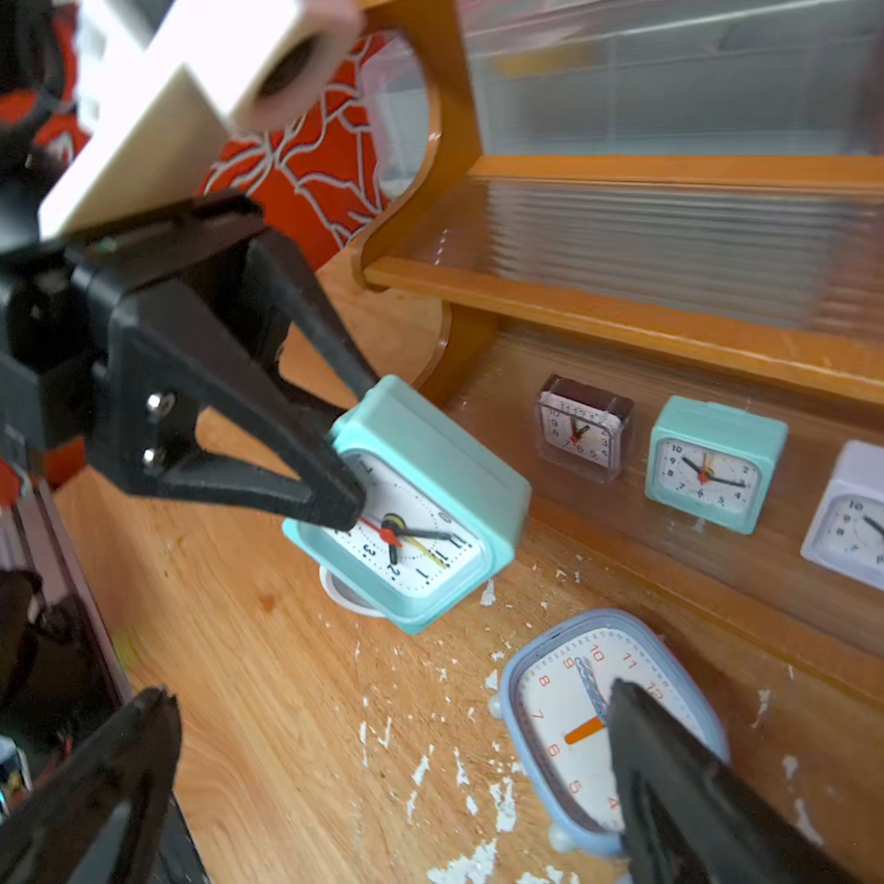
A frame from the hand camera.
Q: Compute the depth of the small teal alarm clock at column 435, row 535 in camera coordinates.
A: roughly 14.3 centimetres
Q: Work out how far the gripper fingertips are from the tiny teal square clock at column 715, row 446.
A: roughly 25.3 centimetres
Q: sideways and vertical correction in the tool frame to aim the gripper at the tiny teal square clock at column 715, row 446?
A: 17.6 centimetres to the right, 4.0 centimetres down
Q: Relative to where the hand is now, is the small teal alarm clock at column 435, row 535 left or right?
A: right
